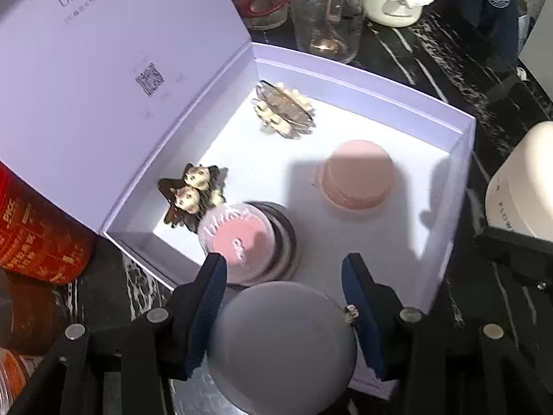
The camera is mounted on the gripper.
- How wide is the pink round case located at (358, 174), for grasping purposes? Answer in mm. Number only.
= 54
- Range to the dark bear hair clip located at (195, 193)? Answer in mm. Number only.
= 213
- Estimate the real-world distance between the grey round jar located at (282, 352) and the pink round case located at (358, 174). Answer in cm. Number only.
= 16
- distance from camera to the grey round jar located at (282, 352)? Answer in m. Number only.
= 0.08
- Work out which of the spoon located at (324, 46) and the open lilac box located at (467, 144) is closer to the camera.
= open lilac box
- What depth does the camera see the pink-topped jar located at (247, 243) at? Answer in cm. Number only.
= 19
